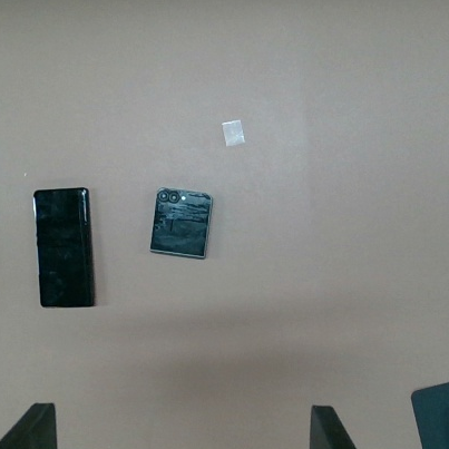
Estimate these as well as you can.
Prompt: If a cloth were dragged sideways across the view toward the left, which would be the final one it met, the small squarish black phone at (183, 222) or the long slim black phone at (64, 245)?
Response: the long slim black phone

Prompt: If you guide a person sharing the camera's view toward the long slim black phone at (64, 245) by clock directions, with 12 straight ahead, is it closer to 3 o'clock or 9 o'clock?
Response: 9 o'clock

